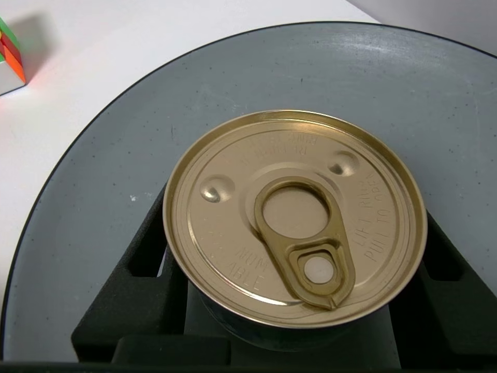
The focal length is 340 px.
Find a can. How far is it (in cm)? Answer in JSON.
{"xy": [294, 213], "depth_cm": 9.4}
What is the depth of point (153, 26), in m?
0.24
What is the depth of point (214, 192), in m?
0.10
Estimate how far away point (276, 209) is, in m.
0.09
